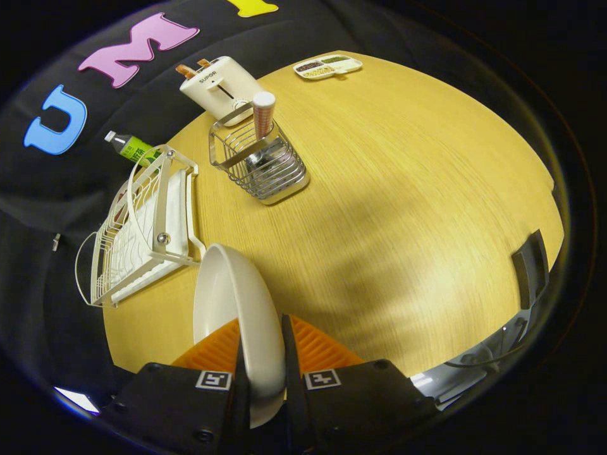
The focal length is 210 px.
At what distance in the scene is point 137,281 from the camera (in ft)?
0.996

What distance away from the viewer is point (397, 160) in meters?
0.209

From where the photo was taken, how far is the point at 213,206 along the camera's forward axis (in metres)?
0.303

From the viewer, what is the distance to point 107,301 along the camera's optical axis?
0.345m

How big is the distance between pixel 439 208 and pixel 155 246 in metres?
0.302

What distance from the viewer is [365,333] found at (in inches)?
6.17

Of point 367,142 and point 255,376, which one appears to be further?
point 367,142

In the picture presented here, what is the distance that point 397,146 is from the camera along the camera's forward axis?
0.216 m

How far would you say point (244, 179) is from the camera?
20.1 cm

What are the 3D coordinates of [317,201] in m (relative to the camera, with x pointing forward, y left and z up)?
(0.231, -0.016, 0.033)

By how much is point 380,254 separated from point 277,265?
0.355 feet

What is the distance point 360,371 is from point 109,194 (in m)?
1.110

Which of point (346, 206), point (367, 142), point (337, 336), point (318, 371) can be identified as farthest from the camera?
point (367, 142)

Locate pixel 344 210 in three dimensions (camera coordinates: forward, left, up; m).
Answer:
(0.214, -0.043, 0.020)

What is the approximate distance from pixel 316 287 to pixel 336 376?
5.20 inches

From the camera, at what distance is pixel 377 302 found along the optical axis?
0.544 feet

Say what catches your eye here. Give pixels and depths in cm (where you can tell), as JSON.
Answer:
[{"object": "divided tray", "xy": [327, 66]}, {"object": "table", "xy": [396, 189], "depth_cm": 19.8}, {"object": "toaster", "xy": [220, 86], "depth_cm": 26.3}, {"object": "basket", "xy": [258, 165], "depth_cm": 18.9}, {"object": "bottle", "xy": [132, 148], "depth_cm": 33.1}, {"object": "dish rack", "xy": [143, 227]}]

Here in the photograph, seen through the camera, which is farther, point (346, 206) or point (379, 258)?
point (346, 206)
